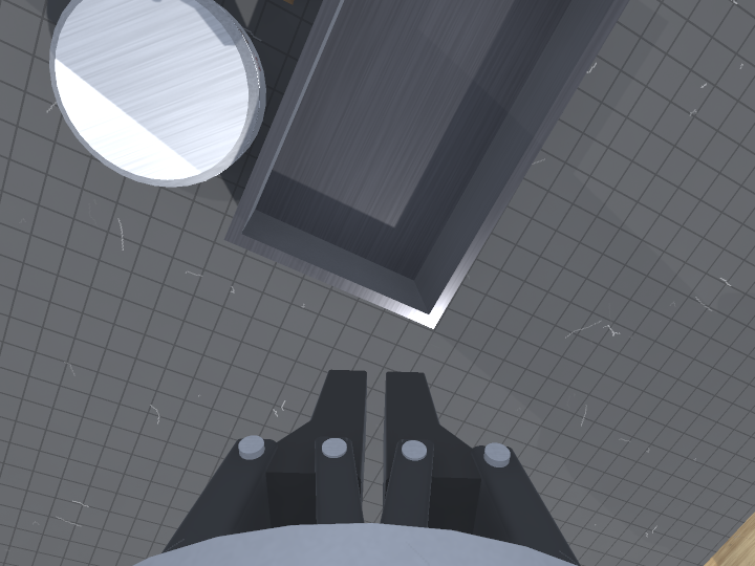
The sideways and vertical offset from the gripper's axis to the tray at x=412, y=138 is 0.6 inches right and 1.5 inches up.
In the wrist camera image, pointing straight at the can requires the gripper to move up.
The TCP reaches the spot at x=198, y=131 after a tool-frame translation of 3.1 inches left, 1.8 inches up and 4.9 inches forward.
